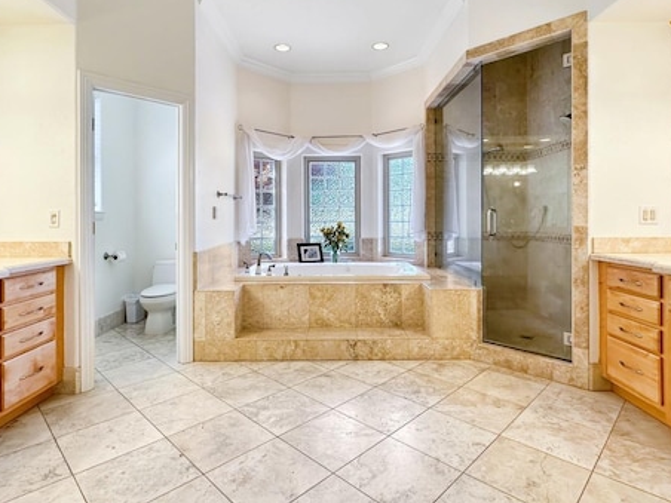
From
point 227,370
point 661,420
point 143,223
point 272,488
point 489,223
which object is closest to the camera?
point 272,488

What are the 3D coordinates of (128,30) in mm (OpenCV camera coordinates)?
(-1379, -1481, 2353)

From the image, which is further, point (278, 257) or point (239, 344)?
point (278, 257)

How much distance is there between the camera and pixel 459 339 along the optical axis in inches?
114

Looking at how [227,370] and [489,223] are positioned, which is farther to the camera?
[489,223]

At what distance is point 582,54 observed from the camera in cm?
221

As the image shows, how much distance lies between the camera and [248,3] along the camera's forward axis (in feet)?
9.30

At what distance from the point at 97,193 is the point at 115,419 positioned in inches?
85.9

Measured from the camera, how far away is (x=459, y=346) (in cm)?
289

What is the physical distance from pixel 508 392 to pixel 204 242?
2.35 m

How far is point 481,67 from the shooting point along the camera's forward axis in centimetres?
278

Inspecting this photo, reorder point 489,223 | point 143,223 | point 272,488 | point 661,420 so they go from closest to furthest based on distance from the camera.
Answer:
point 272,488 < point 661,420 < point 489,223 < point 143,223

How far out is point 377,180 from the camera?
14.6 feet

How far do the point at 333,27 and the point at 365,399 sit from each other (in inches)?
120

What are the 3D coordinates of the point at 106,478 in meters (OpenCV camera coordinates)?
(-0.95, 0.93, 1.65)

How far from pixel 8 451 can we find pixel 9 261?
96 centimetres

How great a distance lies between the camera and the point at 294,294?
311 centimetres

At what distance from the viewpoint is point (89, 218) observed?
7.68ft

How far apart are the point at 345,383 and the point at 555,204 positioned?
2.12m

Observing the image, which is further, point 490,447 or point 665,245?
point 665,245

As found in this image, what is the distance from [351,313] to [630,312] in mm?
1831

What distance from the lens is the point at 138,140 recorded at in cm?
385

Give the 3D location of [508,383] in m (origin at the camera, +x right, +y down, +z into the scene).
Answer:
(1.12, 0.84, 2.51)
